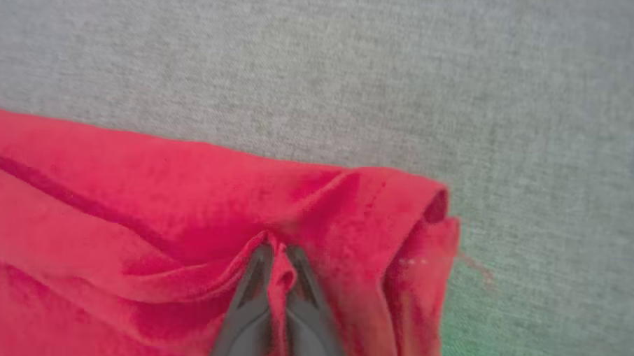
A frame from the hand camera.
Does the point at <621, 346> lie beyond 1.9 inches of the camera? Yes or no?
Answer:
Yes.
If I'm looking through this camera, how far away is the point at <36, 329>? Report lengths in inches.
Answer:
3.7
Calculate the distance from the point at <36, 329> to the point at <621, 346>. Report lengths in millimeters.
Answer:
172
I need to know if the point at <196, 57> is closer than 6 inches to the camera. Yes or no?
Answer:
Yes.
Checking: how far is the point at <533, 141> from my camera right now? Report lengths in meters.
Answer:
0.117
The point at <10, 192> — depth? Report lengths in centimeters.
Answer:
9.5
